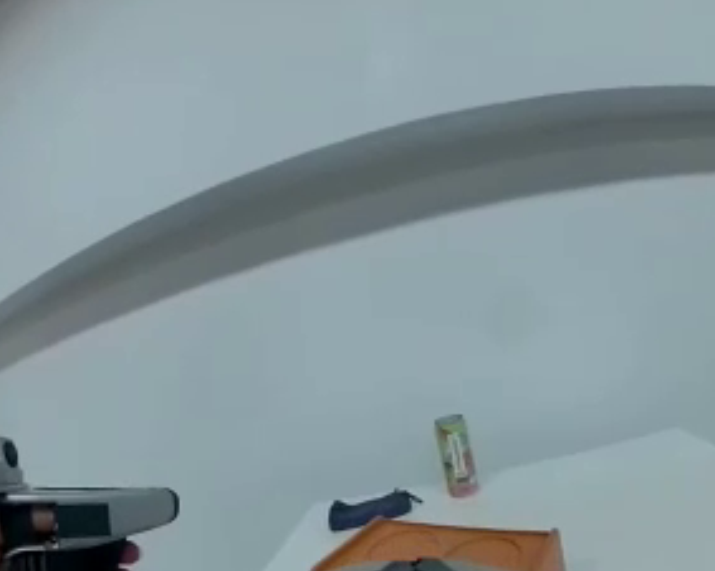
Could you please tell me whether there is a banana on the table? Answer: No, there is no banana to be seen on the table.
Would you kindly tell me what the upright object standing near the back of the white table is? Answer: It appears to be a drink can with a colourful design.
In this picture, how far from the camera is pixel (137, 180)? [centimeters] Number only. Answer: 89.5
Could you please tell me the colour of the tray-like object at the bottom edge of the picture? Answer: It is orange-brown.
